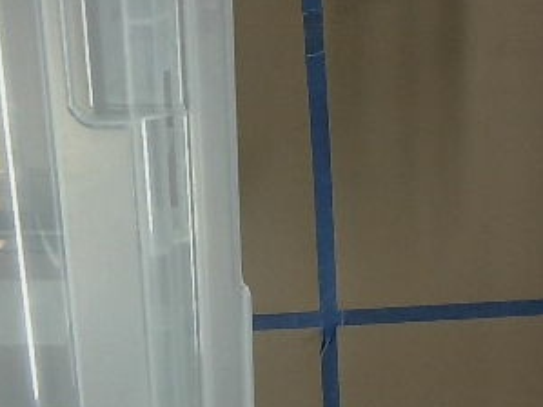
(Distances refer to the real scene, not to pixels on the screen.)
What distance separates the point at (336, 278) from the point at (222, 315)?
My estimate is 0.200 metres.
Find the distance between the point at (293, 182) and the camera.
The depth is 0.467 metres.
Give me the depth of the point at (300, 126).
The depth is 0.455 metres.
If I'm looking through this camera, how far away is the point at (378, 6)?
Close to 0.432 metres.
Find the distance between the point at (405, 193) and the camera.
About 0.468 metres.
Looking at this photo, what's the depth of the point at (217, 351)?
0.297 metres or so.
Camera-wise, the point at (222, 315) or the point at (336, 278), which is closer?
The closer one is the point at (222, 315).
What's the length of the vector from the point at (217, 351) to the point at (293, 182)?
About 0.183 metres, straight-line.
